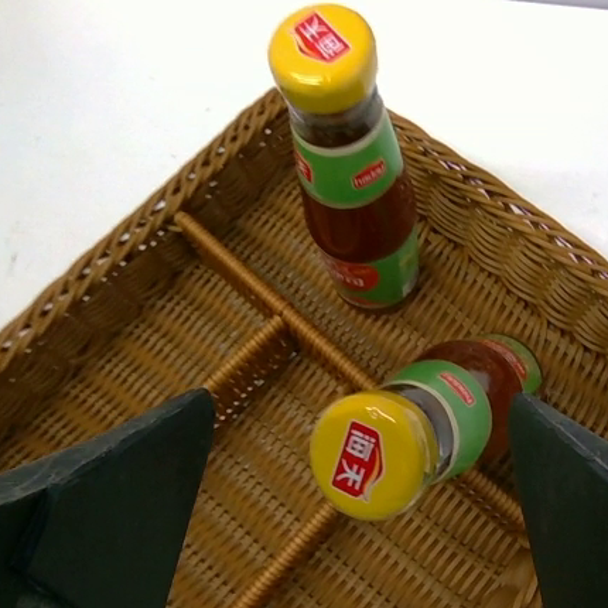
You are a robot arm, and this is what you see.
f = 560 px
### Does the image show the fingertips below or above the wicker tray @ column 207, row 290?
below

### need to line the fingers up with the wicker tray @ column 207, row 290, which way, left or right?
left

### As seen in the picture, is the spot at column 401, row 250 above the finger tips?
yes

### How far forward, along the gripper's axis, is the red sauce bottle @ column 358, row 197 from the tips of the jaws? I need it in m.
roughly 0.098 m

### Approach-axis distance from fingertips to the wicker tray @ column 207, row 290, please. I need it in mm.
roughly 162 mm

